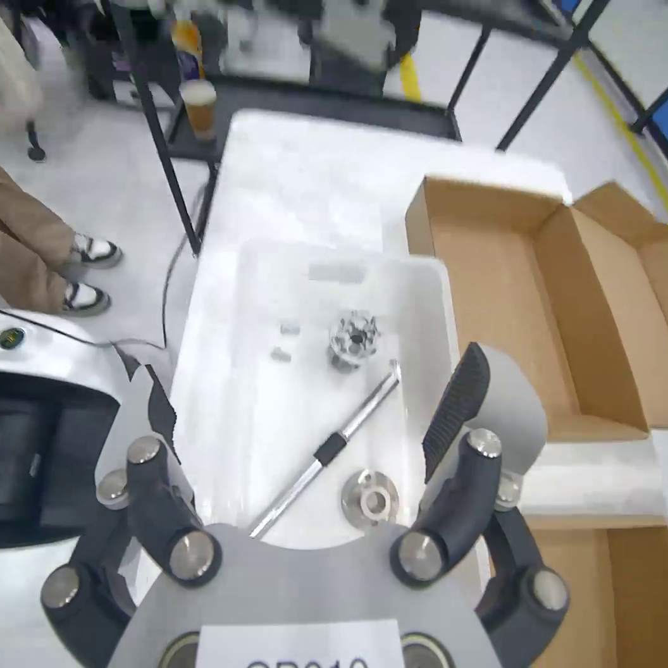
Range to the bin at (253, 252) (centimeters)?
It's 30.8 centimeters away.
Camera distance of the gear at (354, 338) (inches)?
Close to 12.0 inches.
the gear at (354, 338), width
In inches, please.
Approximately 1.8 inches.
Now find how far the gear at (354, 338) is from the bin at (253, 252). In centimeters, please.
Roughly 13.2 centimeters.
